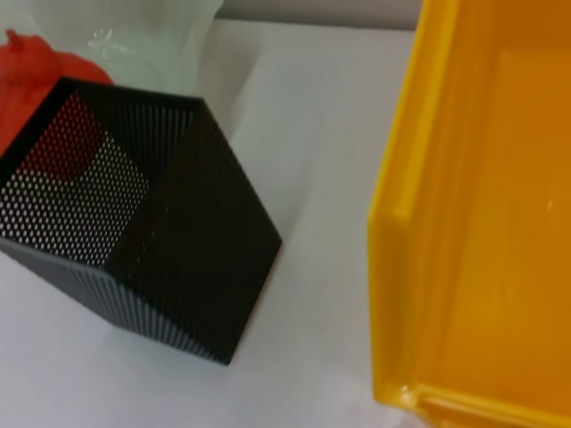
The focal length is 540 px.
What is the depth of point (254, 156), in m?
0.32
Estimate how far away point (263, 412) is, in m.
0.23
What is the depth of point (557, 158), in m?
0.27
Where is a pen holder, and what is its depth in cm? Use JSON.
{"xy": [135, 224], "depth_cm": 16.7}
